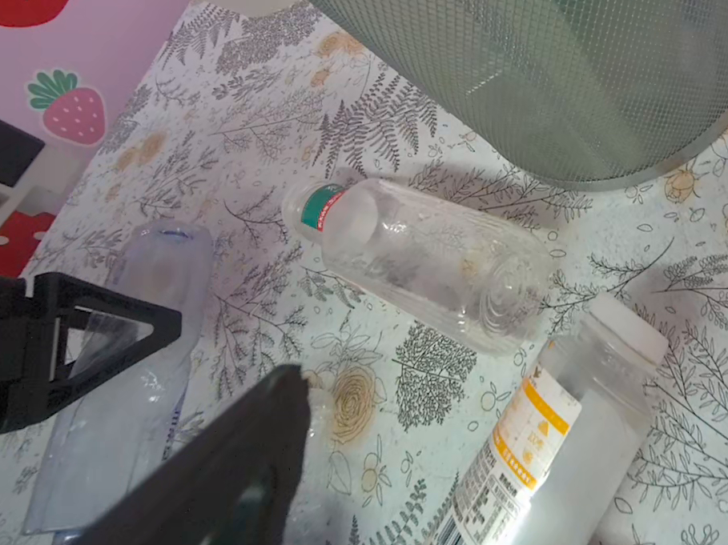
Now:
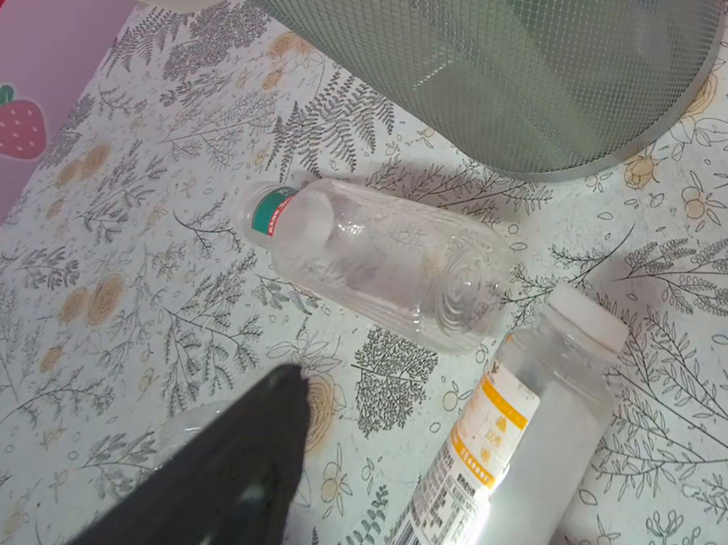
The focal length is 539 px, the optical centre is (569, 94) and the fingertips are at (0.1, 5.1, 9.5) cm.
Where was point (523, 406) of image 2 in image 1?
[565, 411]
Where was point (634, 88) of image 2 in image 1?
[679, 103]
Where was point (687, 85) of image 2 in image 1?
out of view
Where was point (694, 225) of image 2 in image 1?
out of view
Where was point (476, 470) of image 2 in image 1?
[518, 471]
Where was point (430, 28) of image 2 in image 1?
[488, 40]
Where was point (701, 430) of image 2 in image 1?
out of view
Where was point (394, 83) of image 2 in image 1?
[447, 90]
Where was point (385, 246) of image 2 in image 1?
[427, 246]
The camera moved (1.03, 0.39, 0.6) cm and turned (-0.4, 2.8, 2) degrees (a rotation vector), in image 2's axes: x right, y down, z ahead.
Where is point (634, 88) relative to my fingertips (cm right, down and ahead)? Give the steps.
In image 1: (679, 103)
Lens distortion: small
Corrected for the turn = (679, 103) rotated by (0.4, -2.8, -2) degrees = (652, 96)
Disparity in x = 652 − 634 = 18 px
Pixels from centre = 652 − 569 = 83 px
Depth = (focal length × move right − pixels from centre × move ahead) / disparity = (539 × 1.03 − 83 × 0.6) / 18 = (555.17 − 49.8) / 18 = 505.37 / 18 = 28.1 cm
Right of the camera = (x − centre x) × depth / focal length = (634 − 569) × 28.1 / 539 = 3.4 cm
Down from the camera = (y − centre y) × depth / focal length = (88 − 94) × 28.1 / 539 = -0.3 cm
From the fingertips = (right, down, depth) − fingertips = (3.4, -0.3, 28.1) − (0.1, 5.1, 9.5) = (3.3, -5.4, 18.6) cm
Between the fingers? no
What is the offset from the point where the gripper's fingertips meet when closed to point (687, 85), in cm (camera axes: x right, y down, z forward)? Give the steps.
In image 1: out of view, so can't triangulate
Estimated depth ≈ 31.1 cm
Right of the camera = (x − centre x) × depth / focal length = (687 − 569) × 31.1 / 539 = 6.8 cm
Down from the camera = (y − centre y) × depth / focal length = (85 − 94) × 31.1 / 539 = -0.5 cm
From the fingertips = (right, down, depth) − fingertips = (6.8, -0.5, 31.1) − (0.1, 5.1, 9.5) = (6.7, -5.6, 21.6) cm
Between the fingers? no
